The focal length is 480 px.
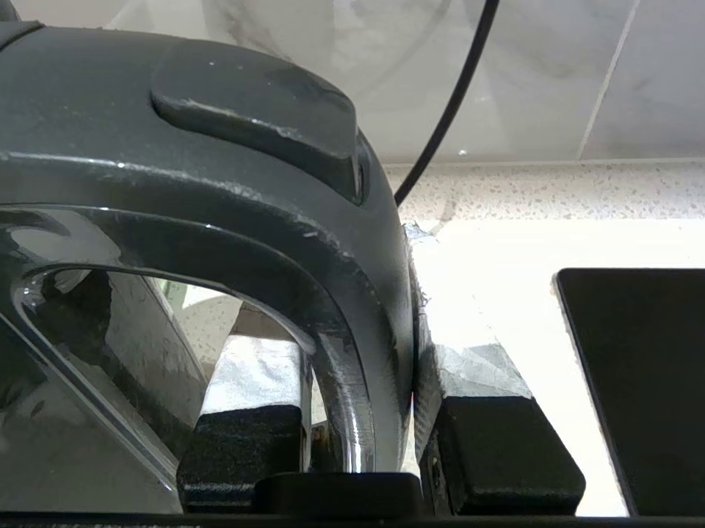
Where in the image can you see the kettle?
[59,221]

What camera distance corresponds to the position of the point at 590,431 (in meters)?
0.265

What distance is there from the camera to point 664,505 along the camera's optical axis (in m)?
0.239

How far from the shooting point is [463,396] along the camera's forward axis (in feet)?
0.265

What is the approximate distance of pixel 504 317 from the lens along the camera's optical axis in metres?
0.318

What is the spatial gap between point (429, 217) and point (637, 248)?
145 mm

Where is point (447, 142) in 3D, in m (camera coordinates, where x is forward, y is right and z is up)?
(0.341, 0.066, 0.085)

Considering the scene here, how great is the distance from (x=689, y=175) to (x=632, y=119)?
65 mm

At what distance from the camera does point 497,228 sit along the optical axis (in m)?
0.368

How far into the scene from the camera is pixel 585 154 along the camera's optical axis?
0.346 metres

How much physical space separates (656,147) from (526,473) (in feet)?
1.126

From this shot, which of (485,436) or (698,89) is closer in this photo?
(485,436)

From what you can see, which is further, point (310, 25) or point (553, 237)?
point (553, 237)

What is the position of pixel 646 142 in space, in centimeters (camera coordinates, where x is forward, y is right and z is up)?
(33.9, 19.7, 8.2)

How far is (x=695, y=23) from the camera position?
28.3 cm

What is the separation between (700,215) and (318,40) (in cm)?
29.2

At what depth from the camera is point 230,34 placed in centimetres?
29.4
